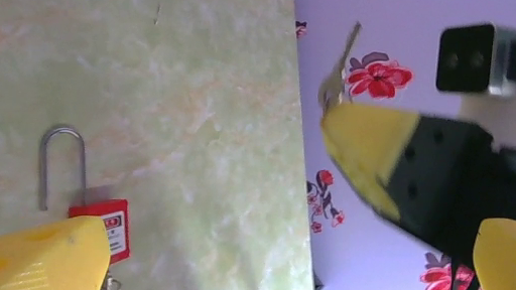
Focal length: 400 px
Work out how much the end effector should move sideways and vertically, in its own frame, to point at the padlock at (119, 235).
Left: 13.2cm, then down: 17.3cm.
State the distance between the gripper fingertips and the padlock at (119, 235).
25.8cm.
